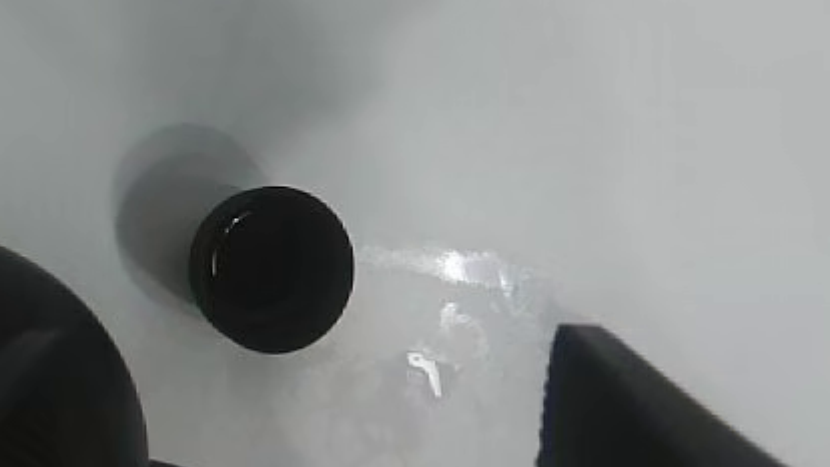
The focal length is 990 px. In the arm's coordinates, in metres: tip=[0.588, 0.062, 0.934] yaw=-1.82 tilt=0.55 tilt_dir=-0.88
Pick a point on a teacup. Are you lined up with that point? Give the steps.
Teacup: at (271, 269)
Where the gripper would land: (72, 283)
Gap right in the picture ≈ 0.058 m
Gap up in the picture ≈ 0.004 m
Picture right, in the arm's axes = (cos(yaw), sin(yaw)) = (cos(-1.82), sin(-1.82)) = (-0.247, -0.969)
Picture up, in the arm's axes = (-sin(yaw), cos(yaw)) = (0.969, -0.247)
Move = gap right × picture right + gap up × picture up = 0.058 × (-0.247, -0.969) + 0.004 × (0.969, -0.247) = (-0.010, -0.057) m
Goal = tip + move = (0.588, 0.062) + (-0.010, -0.057) = (0.578, 0.005) m
Distance to move = √((-0.010)² + (-0.057)²) = 0.058 m
Lined up (within 0.02 m)? 0.058 ≥ 0.02, so no
